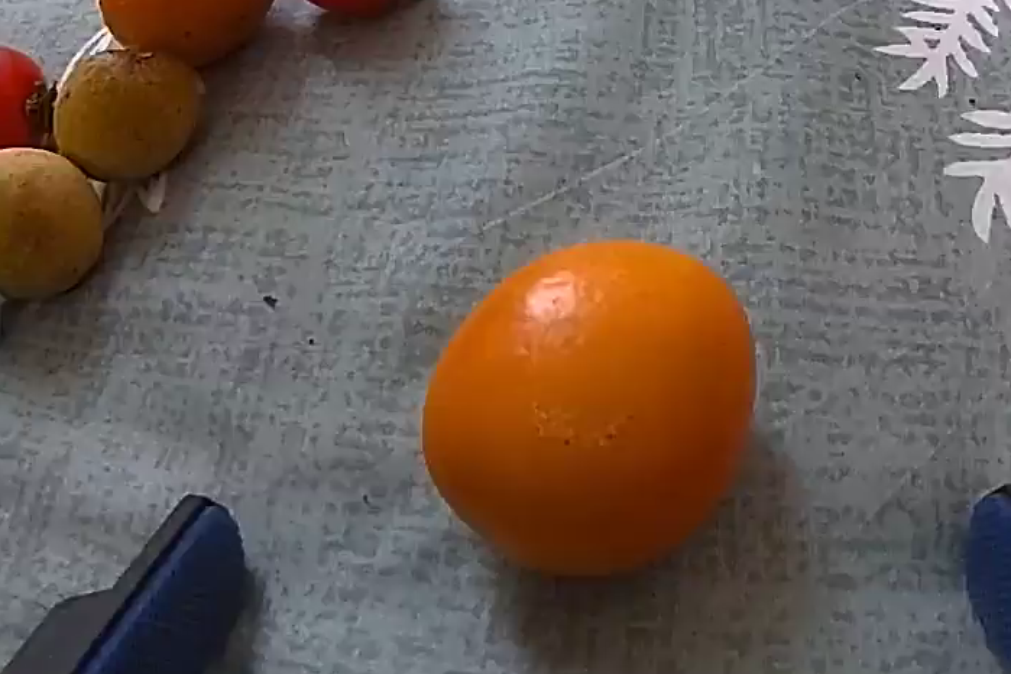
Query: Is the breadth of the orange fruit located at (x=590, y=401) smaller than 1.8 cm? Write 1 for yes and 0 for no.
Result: 0
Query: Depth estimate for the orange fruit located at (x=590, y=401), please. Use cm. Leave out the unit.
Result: 9.0
